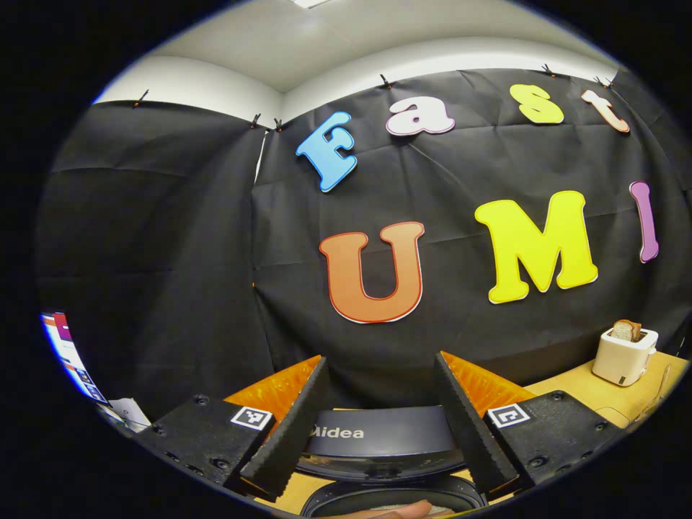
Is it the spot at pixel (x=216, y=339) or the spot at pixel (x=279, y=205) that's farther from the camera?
spot at pixel (x=279, y=205)
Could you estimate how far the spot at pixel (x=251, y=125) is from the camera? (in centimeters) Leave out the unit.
79.4
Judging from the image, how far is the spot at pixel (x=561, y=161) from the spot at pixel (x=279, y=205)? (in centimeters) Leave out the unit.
90.3
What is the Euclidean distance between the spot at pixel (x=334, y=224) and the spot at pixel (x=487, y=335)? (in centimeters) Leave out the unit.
54.0
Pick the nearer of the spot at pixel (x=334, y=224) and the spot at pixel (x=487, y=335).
spot at pixel (x=487, y=335)
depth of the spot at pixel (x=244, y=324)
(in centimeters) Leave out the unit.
67.0
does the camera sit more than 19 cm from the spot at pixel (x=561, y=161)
yes
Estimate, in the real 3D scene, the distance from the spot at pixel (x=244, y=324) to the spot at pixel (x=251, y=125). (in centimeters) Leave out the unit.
92.0
